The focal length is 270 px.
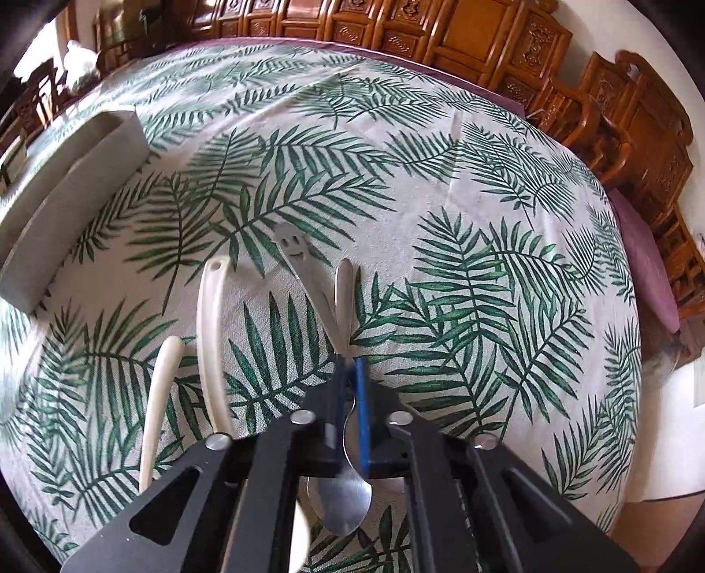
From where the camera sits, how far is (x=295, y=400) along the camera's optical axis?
0.403 ft

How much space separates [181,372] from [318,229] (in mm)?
117

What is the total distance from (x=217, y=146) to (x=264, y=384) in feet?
0.672

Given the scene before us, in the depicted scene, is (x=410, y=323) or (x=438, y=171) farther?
(x=438, y=171)

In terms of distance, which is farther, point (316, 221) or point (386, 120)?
point (386, 120)

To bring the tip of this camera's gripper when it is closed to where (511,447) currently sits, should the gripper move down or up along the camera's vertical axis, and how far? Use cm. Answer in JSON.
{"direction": "down", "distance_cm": 5.3}

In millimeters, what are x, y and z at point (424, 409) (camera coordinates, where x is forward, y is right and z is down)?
(128, 38, 58)

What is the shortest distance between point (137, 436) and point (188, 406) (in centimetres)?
4.1

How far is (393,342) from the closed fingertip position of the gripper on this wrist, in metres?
0.028

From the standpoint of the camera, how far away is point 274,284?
147 mm

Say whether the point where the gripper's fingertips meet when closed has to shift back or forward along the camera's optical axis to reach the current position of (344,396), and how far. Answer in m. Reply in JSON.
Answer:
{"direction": "back", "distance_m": 0.038}

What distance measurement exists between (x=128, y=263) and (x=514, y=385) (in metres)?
0.264

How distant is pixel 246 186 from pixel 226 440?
16.9 cm

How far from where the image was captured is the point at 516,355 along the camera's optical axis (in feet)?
0.486

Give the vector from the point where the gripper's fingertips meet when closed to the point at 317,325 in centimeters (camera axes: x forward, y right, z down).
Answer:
(1.1, -1.8, -2.2)

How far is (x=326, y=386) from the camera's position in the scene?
9.6 centimetres

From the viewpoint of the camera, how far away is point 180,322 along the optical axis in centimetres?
12.9

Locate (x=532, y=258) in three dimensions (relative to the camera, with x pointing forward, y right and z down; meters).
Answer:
(0.186, 0.149, -0.032)

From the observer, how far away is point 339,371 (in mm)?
107

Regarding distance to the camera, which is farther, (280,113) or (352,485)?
(280,113)

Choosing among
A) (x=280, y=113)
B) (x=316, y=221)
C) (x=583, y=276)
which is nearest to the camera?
(x=316, y=221)

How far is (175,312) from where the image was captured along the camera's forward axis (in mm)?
131

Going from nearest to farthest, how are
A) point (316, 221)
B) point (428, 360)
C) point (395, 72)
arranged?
point (428, 360)
point (316, 221)
point (395, 72)

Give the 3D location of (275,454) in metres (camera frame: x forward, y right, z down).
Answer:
(0.062, -0.020, 0.042)

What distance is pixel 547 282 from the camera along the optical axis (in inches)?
7.01

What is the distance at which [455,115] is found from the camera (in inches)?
10.88

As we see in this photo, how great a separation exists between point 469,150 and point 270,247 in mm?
231
